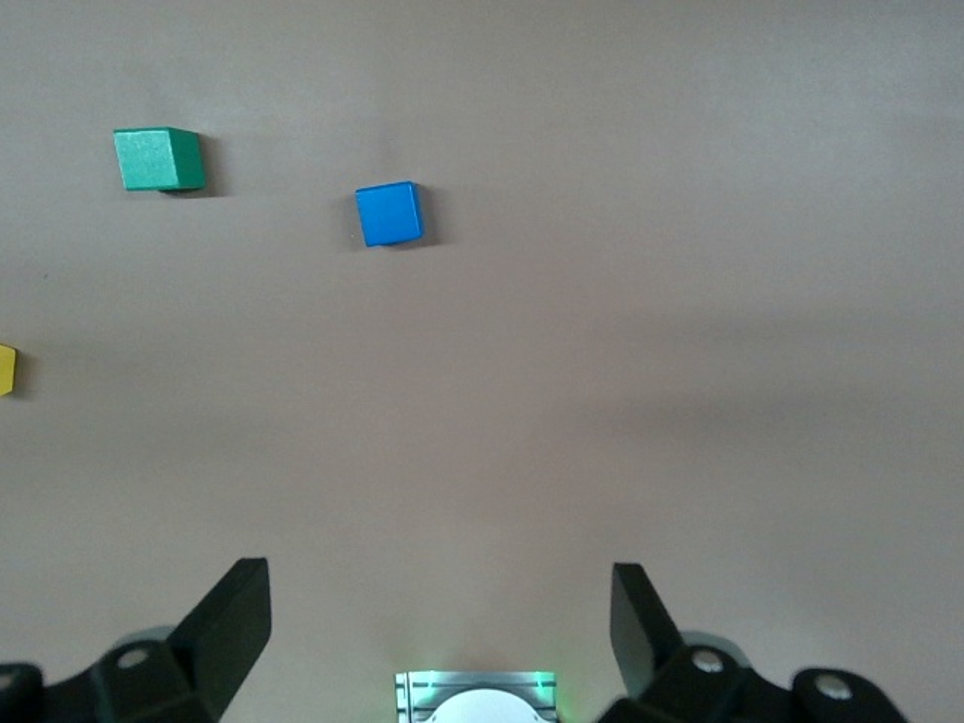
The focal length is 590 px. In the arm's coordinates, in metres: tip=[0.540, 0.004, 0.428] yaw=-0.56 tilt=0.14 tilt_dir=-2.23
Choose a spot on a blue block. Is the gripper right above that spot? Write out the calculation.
Blue block: pixel (389, 211)
Spot straight below the gripper: (476, 314)
Gap right in the picture ≈ -0.073 m
Gap up in the picture ≈ 0.099 m
Picture right, in the arm's axes = (cos(yaw), sin(yaw)) = (cos(-0.56), sin(-0.56)) = (0.847, -0.531)
Picture up, in the arm's axes = (-sin(yaw), cos(yaw)) = (0.531, 0.847)
Move = gap right × picture right + gap up × picture up = -0.073 × (0.847, -0.531) + 0.099 × (0.531, 0.847) = (-0.009, 0.123) m
New position = tip + move = (0.540, 0.004) + (-0.009, 0.123) = (0.531, 0.127) m
Length of the move = √((-0.009)² + 0.123²) = 0.123 m
Lined up (within 0.02 m)? 0.123 ≥ 0.02, so no
